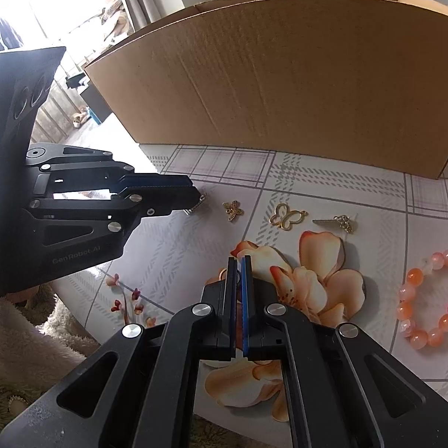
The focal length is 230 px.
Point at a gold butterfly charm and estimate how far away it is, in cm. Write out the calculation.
Pixel: (284, 222)
Endpoints: (275, 212), (300, 222)
Size in pixels = √((300 − 275)² + (222 − 212)²) = 27 px
Actual size ≈ 1.7 cm
Distance = focal length × actual size ÷ size in pixels = 230 × 1.7 ÷ 27 = 14.5 cm
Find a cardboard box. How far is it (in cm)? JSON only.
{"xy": [358, 73], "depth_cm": 9.1}
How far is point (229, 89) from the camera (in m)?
0.13
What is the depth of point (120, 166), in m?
0.14
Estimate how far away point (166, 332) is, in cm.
6.5
